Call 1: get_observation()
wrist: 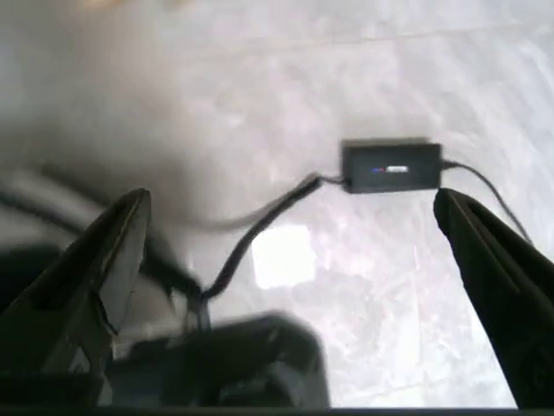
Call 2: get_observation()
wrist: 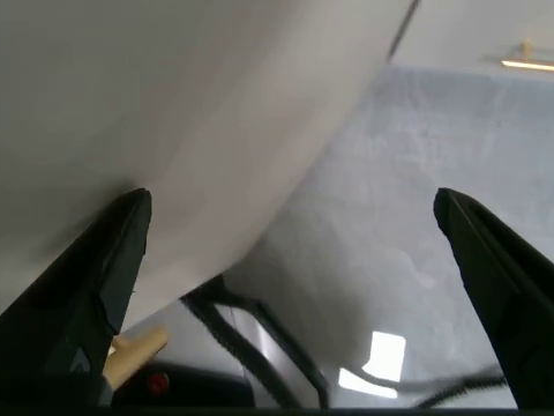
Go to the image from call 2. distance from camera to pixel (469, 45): 50.8 centimeters
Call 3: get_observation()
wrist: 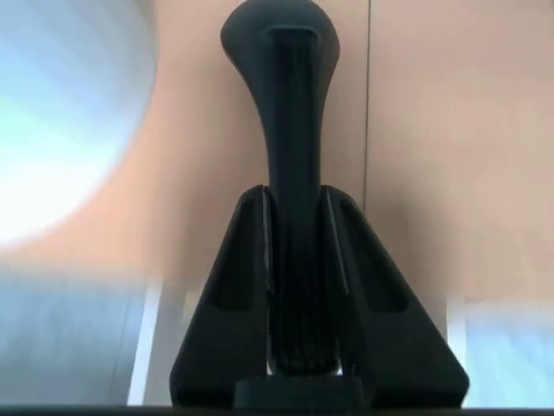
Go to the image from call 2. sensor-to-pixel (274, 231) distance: 74.1 centimeters
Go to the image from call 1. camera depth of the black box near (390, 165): 75.9 centimeters
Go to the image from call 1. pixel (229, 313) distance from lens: 78.8 centimeters
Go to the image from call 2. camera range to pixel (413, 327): 70.6 centimeters
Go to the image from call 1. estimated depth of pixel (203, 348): 31.3 centimeters
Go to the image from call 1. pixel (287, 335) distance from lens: 33.0 centimeters
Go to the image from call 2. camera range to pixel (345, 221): 72.8 centimeters
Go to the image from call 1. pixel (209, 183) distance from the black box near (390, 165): 36.4 centimeters
